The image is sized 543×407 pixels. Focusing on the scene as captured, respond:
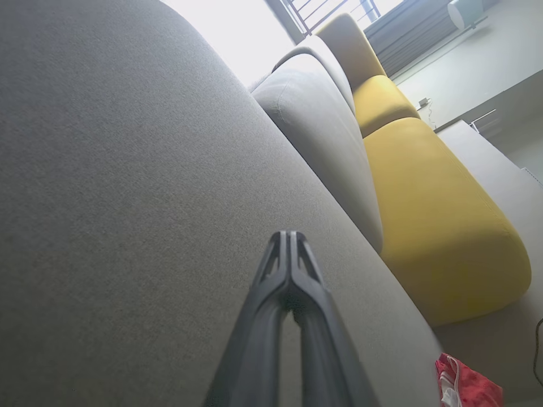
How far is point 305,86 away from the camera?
0.859 m

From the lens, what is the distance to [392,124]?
1489 millimetres

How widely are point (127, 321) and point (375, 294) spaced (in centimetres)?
36.3

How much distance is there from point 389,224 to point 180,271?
2.853ft

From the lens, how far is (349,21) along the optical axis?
7.259 feet

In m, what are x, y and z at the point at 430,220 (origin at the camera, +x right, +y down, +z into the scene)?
(0.493, 0.054, 0.832)

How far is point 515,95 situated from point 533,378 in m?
1.664

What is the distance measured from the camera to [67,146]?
0.173 meters

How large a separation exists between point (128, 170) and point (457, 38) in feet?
11.718

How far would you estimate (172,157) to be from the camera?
23.0 cm

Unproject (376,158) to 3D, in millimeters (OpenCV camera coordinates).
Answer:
(507, -217, 1302)

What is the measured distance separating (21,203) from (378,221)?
0.827 meters

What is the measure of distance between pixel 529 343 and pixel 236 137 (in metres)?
0.933

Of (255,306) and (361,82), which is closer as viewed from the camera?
(255,306)

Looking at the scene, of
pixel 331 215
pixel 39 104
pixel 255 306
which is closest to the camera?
pixel 255 306

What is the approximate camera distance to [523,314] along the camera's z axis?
73.8 cm

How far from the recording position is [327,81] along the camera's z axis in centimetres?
122.4

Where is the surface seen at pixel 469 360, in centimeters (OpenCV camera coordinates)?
(56.6, 45.1, 75.3)

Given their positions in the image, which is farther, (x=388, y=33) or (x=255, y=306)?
(x=388, y=33)

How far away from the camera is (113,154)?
19.2cm

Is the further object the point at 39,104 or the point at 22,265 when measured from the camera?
the point at 39,104

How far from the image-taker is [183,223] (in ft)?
0.688

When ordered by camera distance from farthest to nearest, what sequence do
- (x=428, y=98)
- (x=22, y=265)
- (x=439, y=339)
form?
(x=428, y=98), (x=439, y=339), (x=22, y=265)
